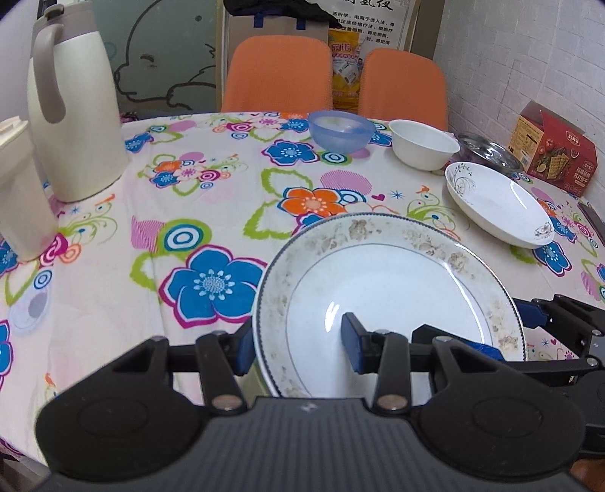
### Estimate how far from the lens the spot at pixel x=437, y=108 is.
92 centimetres.

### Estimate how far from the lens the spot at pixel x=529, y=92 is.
61 centimetres.

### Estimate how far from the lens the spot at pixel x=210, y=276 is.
22 centimetres.

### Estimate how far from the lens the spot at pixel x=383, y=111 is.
91 centimetres.

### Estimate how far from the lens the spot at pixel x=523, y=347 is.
13 centimetres.

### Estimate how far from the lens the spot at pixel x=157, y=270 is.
22 centimetres.

